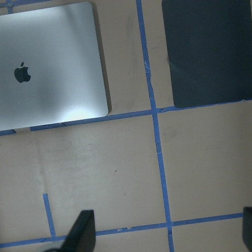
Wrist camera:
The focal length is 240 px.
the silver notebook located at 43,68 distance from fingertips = 41 cm
